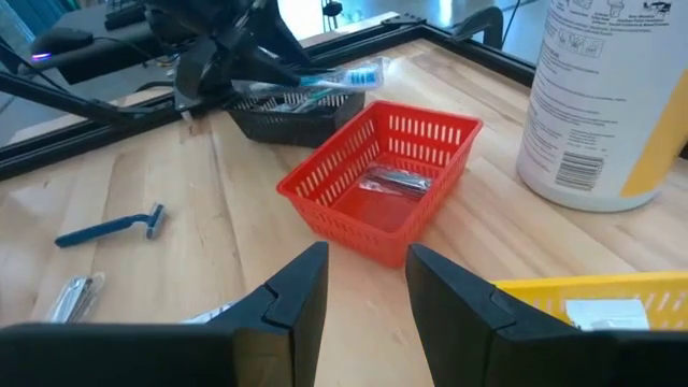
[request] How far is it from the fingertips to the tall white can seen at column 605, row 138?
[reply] 215 mm
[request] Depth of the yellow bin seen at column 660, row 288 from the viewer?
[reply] 174 mm
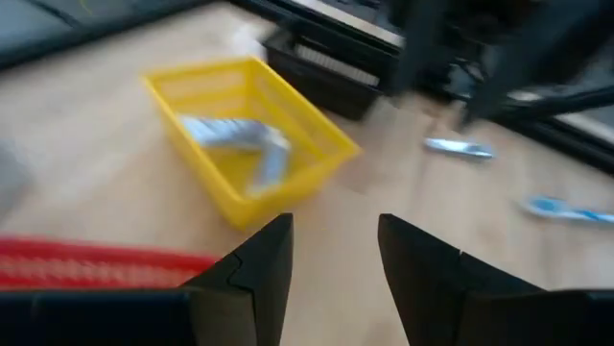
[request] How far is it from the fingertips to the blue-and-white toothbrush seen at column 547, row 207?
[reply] 326 mm
